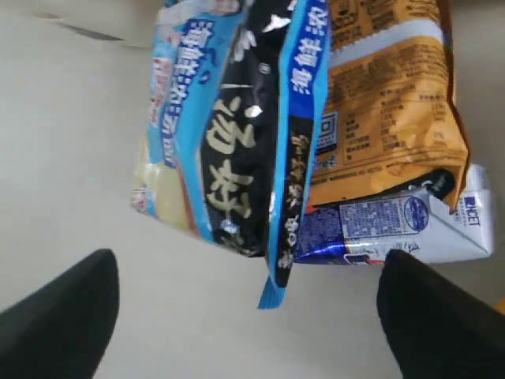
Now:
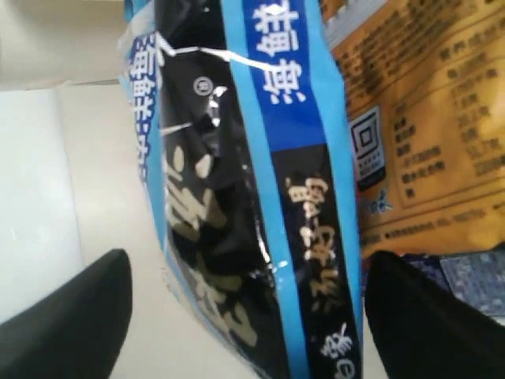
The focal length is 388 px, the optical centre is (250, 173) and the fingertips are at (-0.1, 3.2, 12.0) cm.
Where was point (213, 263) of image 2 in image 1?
[236, 167]
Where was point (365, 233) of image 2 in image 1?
[317, 178]
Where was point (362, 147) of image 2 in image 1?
[322, 131]
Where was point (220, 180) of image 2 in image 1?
[259, 121]
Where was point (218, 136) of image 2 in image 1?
[265, 97]
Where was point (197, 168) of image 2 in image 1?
[246, 111]
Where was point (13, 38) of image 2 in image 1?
out of view
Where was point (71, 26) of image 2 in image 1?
out of view
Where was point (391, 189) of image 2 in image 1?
[339, 155]
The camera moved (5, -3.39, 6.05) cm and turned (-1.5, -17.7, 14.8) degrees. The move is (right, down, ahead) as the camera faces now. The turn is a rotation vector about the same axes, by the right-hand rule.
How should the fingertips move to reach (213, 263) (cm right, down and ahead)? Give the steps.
In image 1: (236, 167)
Lens distortion: small
Corrected for the turn = (236, 167) rotated by (1.5, 17.7, -14.8) degrees = (355, 144)
Parallax in x = 355 - 213 = 142 px
Pixels from centre = 355 - 250 = 105 px
Depth = (focal length · move right - pixels from centre · move ahead) / parallax = (388 · 5 - 105 · 6.05) / 142 = (1940 - 635.25) / 142 = 1304.75 / 142 = 9.2 cm
Right of the camera = (x - centre x) · depth / focal length = (213 - 250) · 9.2 / 388 = -0.9 cm
Down from the camera = (y - centre y) · depth / focal length = (263 - 173) · 9.2 / 388 = 2.1 cm
From the fingertips = (right, down, depth) - fingertips = (-0.9, 2.1, 9.2) - (-0.1, 3.2, 12.0) = (-0.8, -1.1, -2.8) cm
Between the fingers? no
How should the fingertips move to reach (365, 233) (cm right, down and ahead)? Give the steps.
In image 1: (317, 178)
Lens distortion: small
Corrected for the turn = (317, 178) rotated by (1.5, 17.7, -14.8) degrees = (448, 132)
Parallax in y = 132 - 233 = -101 px
Pixels from centre = 132 - 173 = -41 px
Depth = (focal length · move down - pixels from centre · move ahead) / parallax = (388 · (-3.39) - (-41) · 6.05) / (-101) = (-1315.32 - (-248.05)) / (-101) = -1067.27 / (-101) = 10.6 cm
Right of the camera = (x - centre x) · depth / focal length = (365 - 250) · 10.6 / 388 = 3.1 cm
Down from the camera = (y - centre y) · depth / focal length = (233 - 173) · 10.6 / 388 = 1.6 cm
From the fingertips = (right, down, depth) - fingertips = (3.1, 1.6, 10.6) - (-0.1, 3.2, 12.0) = (3.2, -1.6, -1.4) cm
Between the fingers? no
